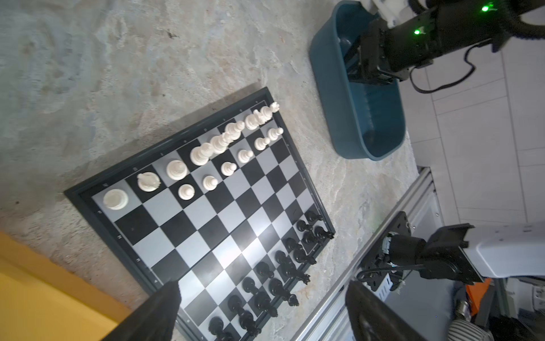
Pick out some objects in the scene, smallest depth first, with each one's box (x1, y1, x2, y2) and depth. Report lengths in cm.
- white chess piece: [137, 172, 161, 192], 17.5 cm
- white chess piece: [103, 189, 129, 210], 17.7 cm
- white chess piece: [190, 142, 214, 166], 19.3 cm
- white chess piece: [166, 160, 188, 180], 19.4 cm
- white chess piece: [178, 184, 195, 200], 20.6 cm
- white chess piece: [203, 175, 218, 191], 21.6 cm
- black and white chessboard: [65, 88, 334, 341], 22.2 cm
- white chess piece: [221, 162, 237, 176], 23.3 cm
- white chess piece: [238, 149, 254, 163], 24.4 cm
- black chess piece: [255, 292, 278, 317], 24.7 cm
- black chess piece: [256, 262, 274, 278], 25.1 cm
- black chess piece: [269, 278, 299, 306], 25.6 cm
- white chess piece: [254, 137, 271, 151], 25.7 cm
- white chess piece: [267, 127, 284, 141], 26.8 cm
- black chess piece: [280, 263, 310, 284], 26.8 cm
- black chess piece: [293, 248, 316, 265], 28.2 cm
- black chess piece: [296, 220, 313, 232], 28.6 cm
- black chess piece: [305, 211, 323, 225], 29.9 cm
- blue plastic bin: [309, 1, 405, 161], 42.7 cm

